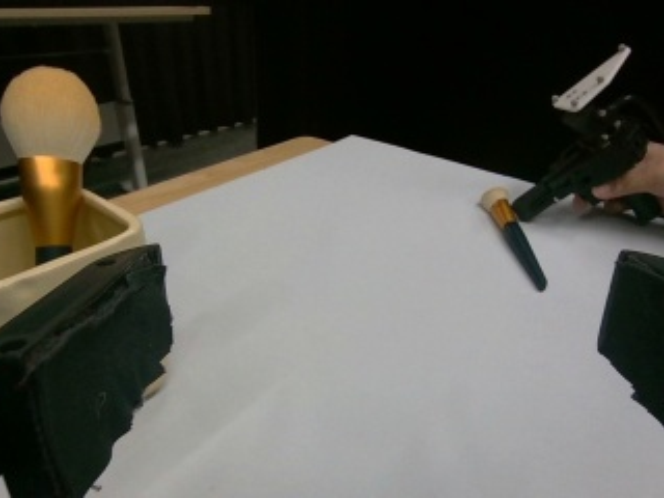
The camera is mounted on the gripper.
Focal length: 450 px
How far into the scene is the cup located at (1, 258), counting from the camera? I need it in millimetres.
244
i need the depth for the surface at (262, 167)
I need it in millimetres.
639
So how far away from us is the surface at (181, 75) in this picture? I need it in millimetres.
2280
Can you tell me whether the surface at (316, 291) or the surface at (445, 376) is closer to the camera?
surface at (445, 376)
